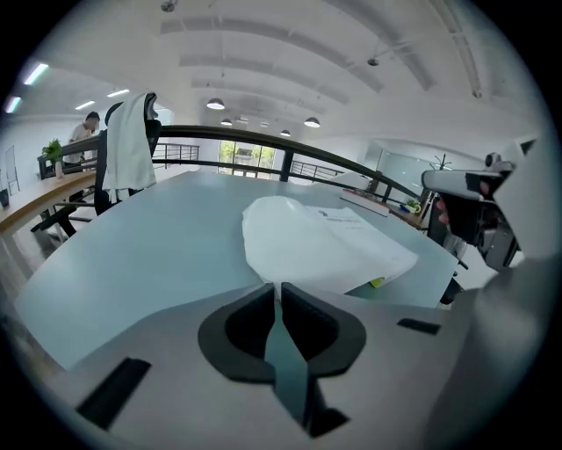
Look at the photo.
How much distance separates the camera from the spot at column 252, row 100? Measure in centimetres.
421.1 cm.

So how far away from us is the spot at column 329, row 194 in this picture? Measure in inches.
28.9 in.

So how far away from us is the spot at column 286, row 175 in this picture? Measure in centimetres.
96.3 cm.

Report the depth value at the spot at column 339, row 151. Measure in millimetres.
4399 mm.

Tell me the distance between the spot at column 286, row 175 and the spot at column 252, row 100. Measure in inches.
223.4 in.

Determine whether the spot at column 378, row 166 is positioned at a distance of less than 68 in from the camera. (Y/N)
N.

